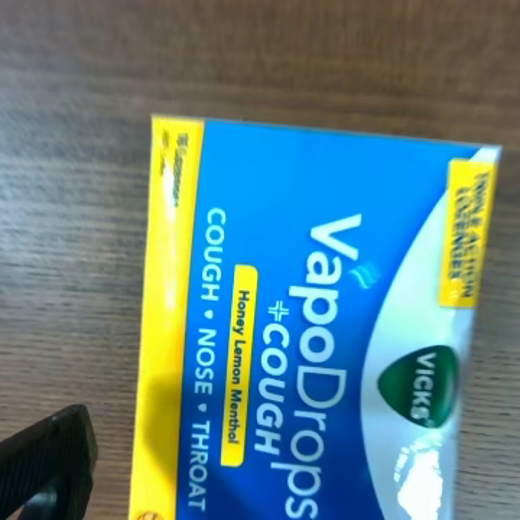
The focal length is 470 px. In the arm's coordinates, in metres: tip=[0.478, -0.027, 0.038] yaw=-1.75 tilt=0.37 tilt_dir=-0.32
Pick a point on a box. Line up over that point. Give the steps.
Box: at (305, 318)
Spot straight below the gripper: (327, 406)
Gap right in the picture ≈ -0.005 m
Gap up in the picture ≈ 0.020 m
Picture right, in the arm's axes = (cos(yaw), sin(yaw)) = (cos(-1.75), sin(-1.75)) = (-0.178, -0.984)
Picture up, in the arm's axes = (-sin(yaw), cos(yaw)) = (0.984, -0.178)
Move = gap right * picture right + gap up * picture up = -0.005 * (-0.178, -0.984) + 0.020 * (0.984, -0.178) = (0.021, 0.001) m
New position = tip + move = (0.478, -0.027) + (0.021, 0.001) = (0.499, -0.026) m
Length of the move = sqrt(0.021^2 + 0.001^2) = 0.021 m
Lined up already (within 0.02 m)? 0.021 >= 0.02, so no
